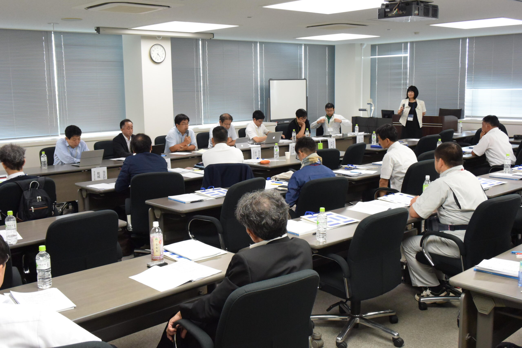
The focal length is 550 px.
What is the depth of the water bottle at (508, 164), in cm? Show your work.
Edges: (507, 153), (507, 173)
Real size ≈ 22.0 cm
Size in pixels = 173 - 153 = 20 px
Depth = focal length * real size / size in pixels = 550 * 22.0 / 20 = 605.0 cm
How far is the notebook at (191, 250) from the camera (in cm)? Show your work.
Edges: (163, 246), (227, 252)
Real size ≈ 38.5 cm
Size in pixels = sqrt((227 - 163)^2 + (252 - 246)^2) = 64 px
Depth = focal length * real size / size in pixels = 550 * 38.5 / 64 = 330.9 cm
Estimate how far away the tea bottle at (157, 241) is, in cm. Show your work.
Edges: (155, 221), (157, 260)
Real size ≈ 22.3 cm
Size in pixels = sqrt((157 - 155)^2 + (260 - 221)^2) = 39 px
Depth = focal length * real size / size in pixels = 550 * 22.3 / 39 = 314.5 cm
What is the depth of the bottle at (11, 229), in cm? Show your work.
Edges: (9, 210), (12, 244)
Real size ≈ 22.5 cm
Size in pixels = sqrt((12 - 9)^2 + (244 - 210)^2) = 34 px
Depth = focal length * real size / size in pixels = 550 * 22.5 / 34 = 364.0 cm
